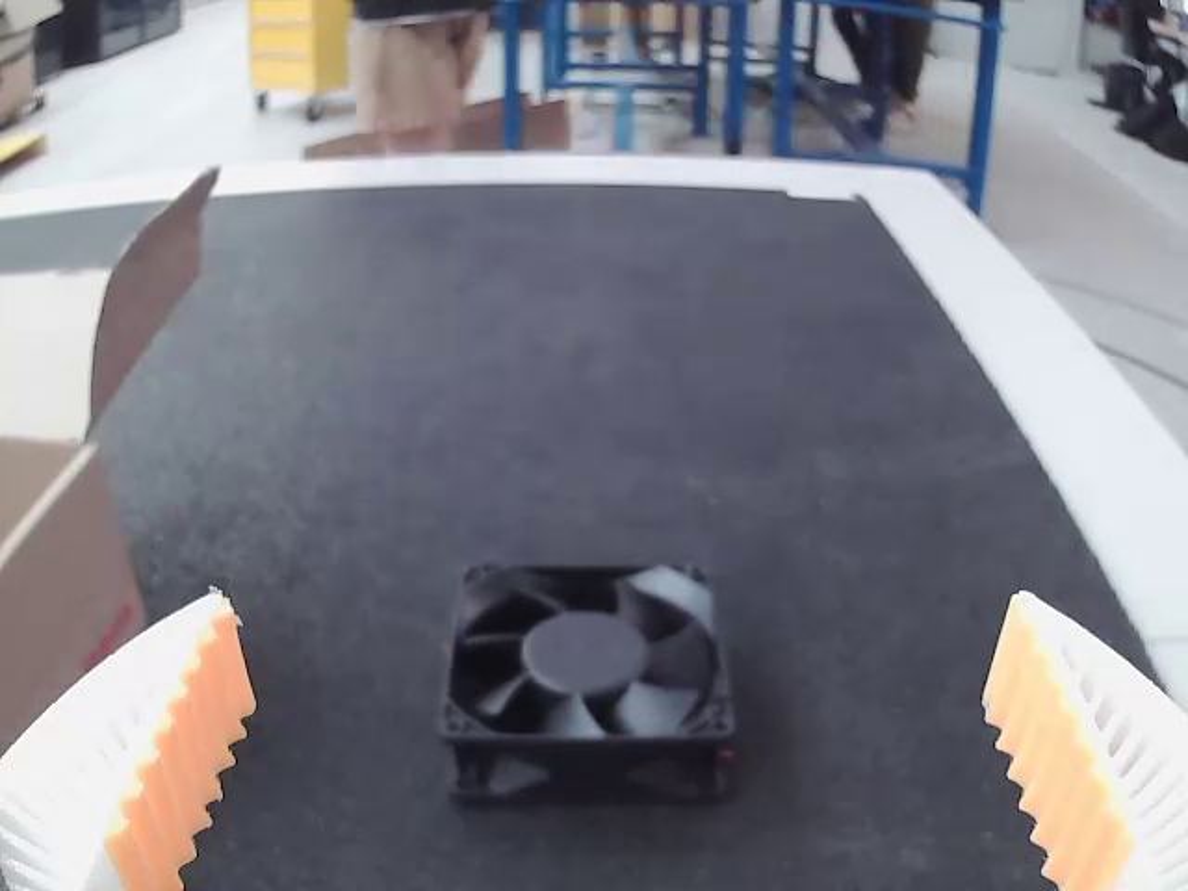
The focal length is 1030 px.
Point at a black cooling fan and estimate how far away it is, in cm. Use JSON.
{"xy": [587, 687], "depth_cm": 32.9}
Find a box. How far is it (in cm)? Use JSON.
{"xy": [77, 329], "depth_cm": 39.6}
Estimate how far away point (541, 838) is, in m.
0.311
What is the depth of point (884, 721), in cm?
35.6
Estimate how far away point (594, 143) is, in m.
3.835
